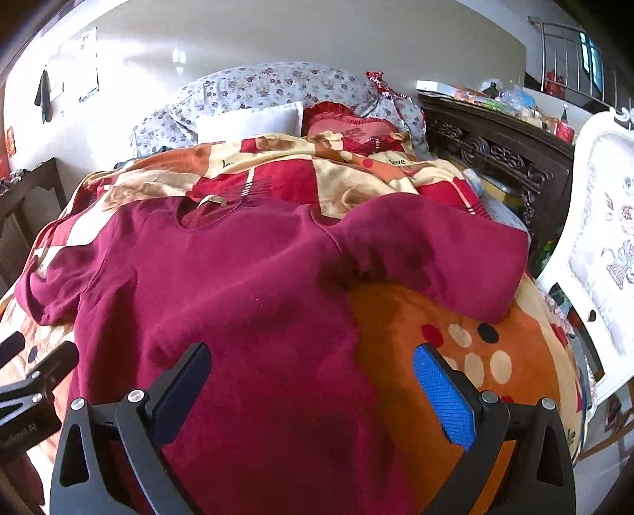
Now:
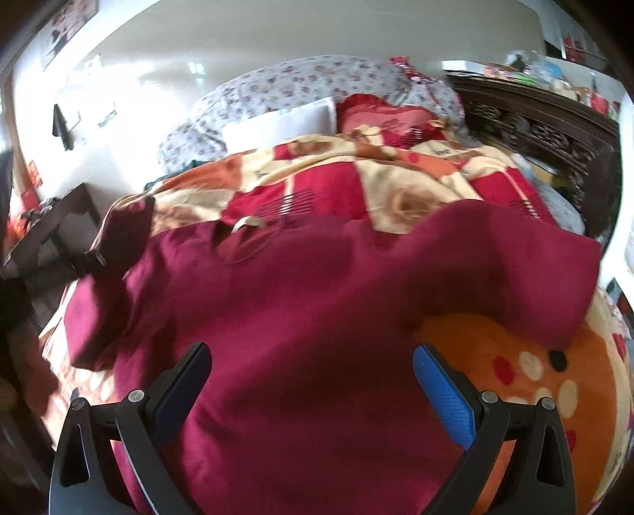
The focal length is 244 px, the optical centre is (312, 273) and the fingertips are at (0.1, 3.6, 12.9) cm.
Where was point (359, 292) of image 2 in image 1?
[300, 256]
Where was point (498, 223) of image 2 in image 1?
[428, 213]
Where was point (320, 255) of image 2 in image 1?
[270, 227]
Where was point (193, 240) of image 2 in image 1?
[161, 210]
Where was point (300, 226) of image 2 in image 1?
[256, 205]
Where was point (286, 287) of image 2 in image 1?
[239, 251]
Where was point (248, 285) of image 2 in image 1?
[206, 248]
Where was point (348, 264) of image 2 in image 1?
[294, 237]
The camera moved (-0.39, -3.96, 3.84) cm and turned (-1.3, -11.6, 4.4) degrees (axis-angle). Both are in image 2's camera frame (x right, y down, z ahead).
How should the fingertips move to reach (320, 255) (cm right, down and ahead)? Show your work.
In image 1: (270, 227)
Lens distortion: small
With the camera's turn undone = (270, 227) rotated by (1.3, 11.6, -4.4) degrees = (316, 223)
Disparity in y = 223 − 255 = -32 px
Pixels from centre = 223 − 273 = -50 px
Depth = (focal length × move down − pixels from centre × move ahead) ÷ disparity = (244 × (-3.96) − (-50) × 3.84) ÷ (-32) = (-966.24 − (-192)) ÷ (-32) = -774.24 ÷ (-32) = 24.2 cm
Right of the camera = (x − centre x) × depth ÷ focal length = (320 − 312) × 24.2 ÷ 244 = 0.8 cm
Down from the camera = (y − centre y) × depth ÷ focal length = (255 − 273) × 24.2 ÷ 244 = -1.8 cm
From the fingertips = (right, down, depth) − fingertips = (0.8, -1.8, 24.2) − (0.1, 3.6, 12.9) = (0.7, -5.4, 11.3) cm
Between the fingers? no
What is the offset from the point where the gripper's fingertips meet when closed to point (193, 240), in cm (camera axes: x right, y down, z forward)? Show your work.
In image 1: (161, 210)
Lens distortion: too large to triangulate
Depth by eye ≈ 30.1 cm
Right of the camera ≈ -16.2 cm
Down from the camera ≈ -4.4 cm
From the fingertips = (right, down, depth) − fingertips = (-16.2, -4.4, 30.1) − (0.1, 3.6, 12.9) = (-16.3, -8.0, 17.2) cm
Between the fingers? no
